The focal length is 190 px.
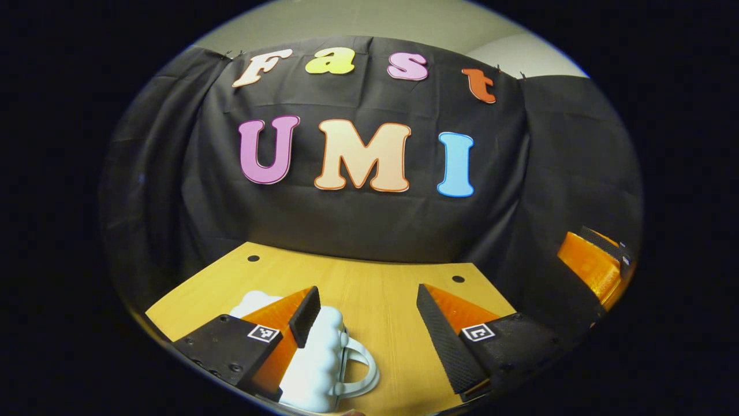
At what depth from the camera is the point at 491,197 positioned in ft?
2.207

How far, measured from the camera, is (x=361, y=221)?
2.310 ft

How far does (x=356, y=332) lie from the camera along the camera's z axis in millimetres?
362

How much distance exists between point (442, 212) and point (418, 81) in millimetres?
627

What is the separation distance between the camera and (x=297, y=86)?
1.785 feet

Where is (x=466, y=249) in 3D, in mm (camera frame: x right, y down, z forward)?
(442, 197, 741)

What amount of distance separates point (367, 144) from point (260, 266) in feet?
2.165

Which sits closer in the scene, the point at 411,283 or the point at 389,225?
the point at 411,283

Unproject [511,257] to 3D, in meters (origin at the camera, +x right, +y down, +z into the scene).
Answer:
(0.643, 0.234, 0.628)

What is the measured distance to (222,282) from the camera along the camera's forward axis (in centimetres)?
44.0

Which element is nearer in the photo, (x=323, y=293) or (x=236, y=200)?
(x=323, y=293)

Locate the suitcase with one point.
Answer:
(320, 364)

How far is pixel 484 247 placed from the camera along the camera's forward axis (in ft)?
2.329

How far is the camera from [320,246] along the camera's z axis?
29.23 inches

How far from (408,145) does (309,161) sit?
0.369 m

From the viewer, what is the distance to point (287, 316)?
0.087 metres

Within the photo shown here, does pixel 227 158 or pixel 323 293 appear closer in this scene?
pixel 323 293

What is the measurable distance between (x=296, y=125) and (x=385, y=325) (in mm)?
794
